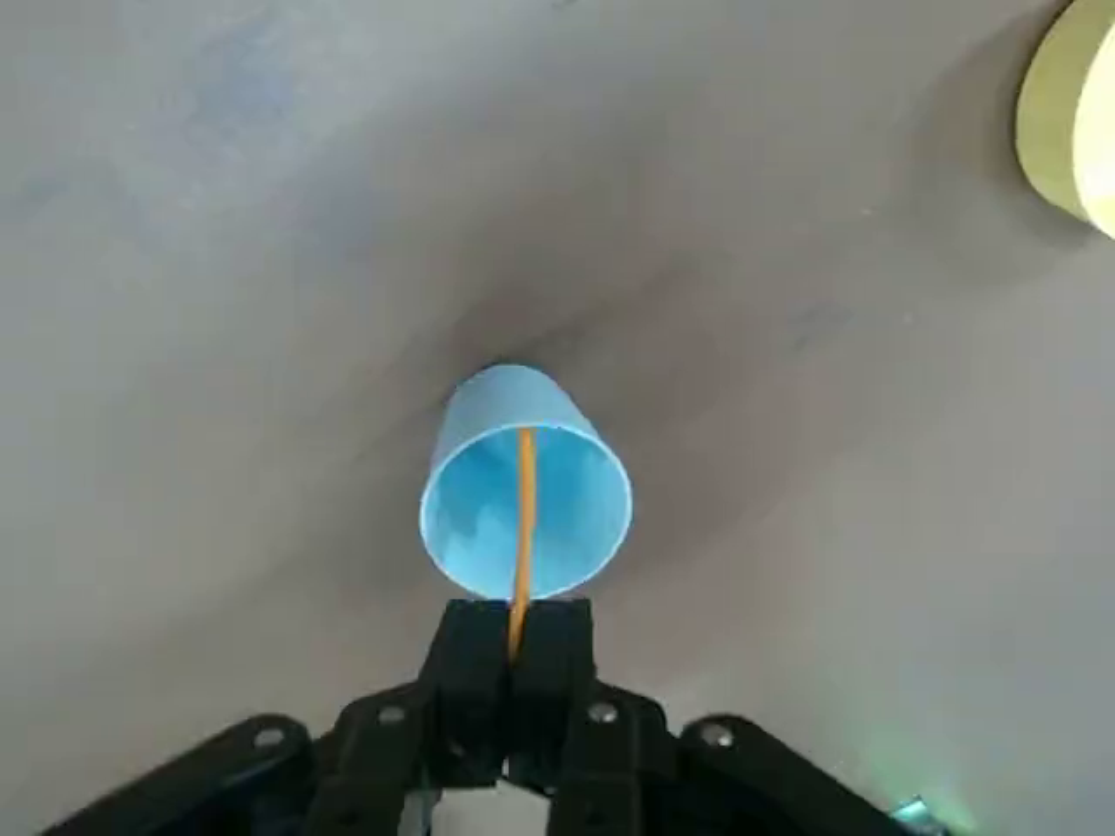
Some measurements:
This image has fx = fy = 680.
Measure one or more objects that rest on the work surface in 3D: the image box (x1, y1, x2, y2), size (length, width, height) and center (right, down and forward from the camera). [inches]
1. light blue cup: [420, 364, 632, 599], [3.0, 2.8, 3.0], [-0.6, 0.7, 11.0] in

